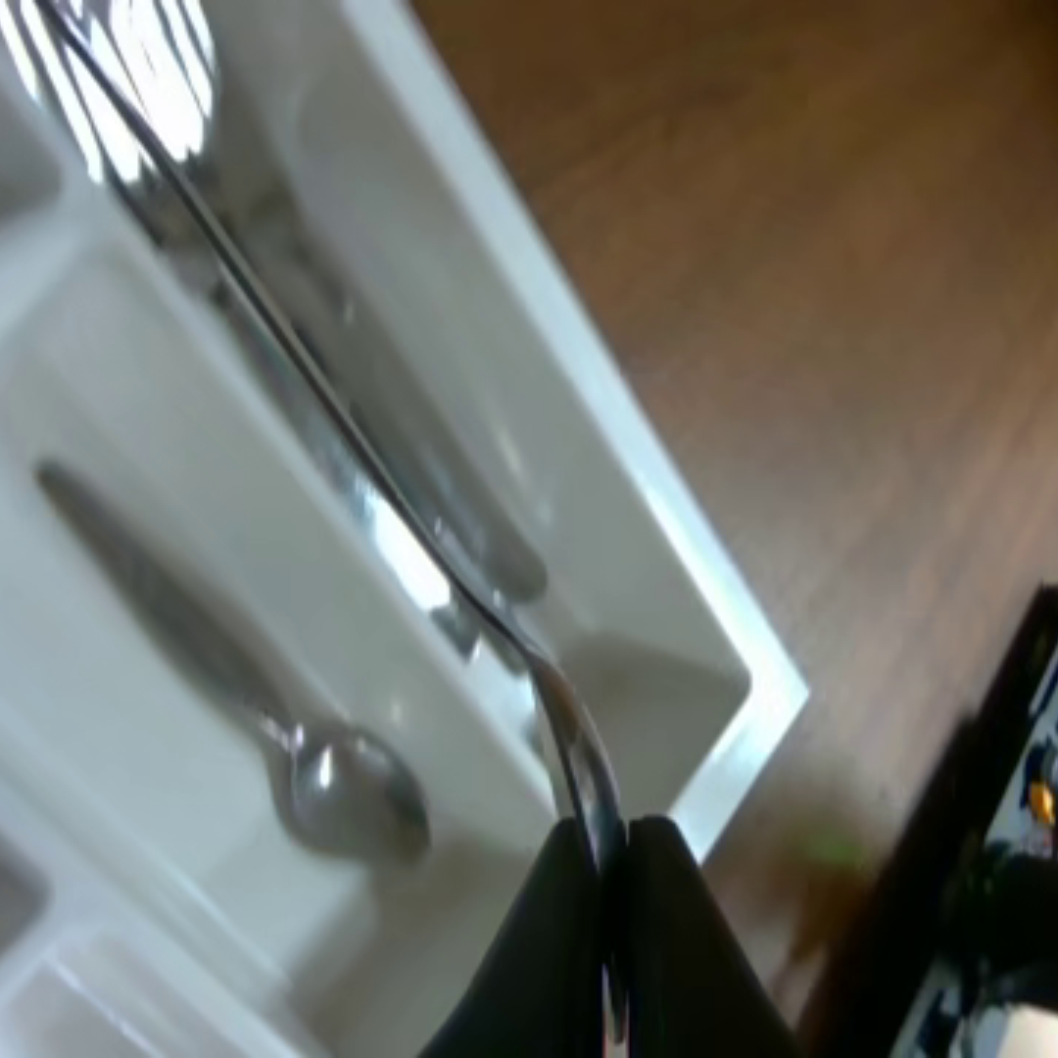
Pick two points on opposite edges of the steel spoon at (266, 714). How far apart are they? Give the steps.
Physical size ≈ 13.5 cm
Edges: (39, 487), (413, 861)
Size in pixels = √((413 − 39)² + (861 − 487)²) = 529 px
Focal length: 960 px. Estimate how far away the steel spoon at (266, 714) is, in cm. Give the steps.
Distance = focal length × physical size / size in pixels = 960 × 13.5 / 529 = 24.5 cm
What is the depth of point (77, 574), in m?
0.216
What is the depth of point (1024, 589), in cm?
52.4
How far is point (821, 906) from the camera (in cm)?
38.3
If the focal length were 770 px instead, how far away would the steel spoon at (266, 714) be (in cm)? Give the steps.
Distance = focal length × physical size / size in pixels = 770 × 13.5 / 529 = 19.7 cm
